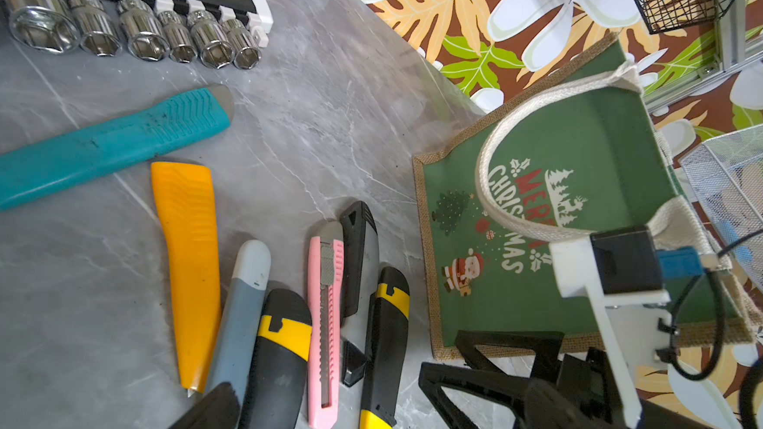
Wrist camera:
sideways and vertical correction to aim the gripper at the teal knife at (x=93, y=151)? (Unit: m) Number only. Count right and down as positive. -> [-0.169, -0.051]
Tell me whether the jaws would still fall short of the teal knife at (x=93, y=151) once pushed 0.2 metres along their axis. -> no
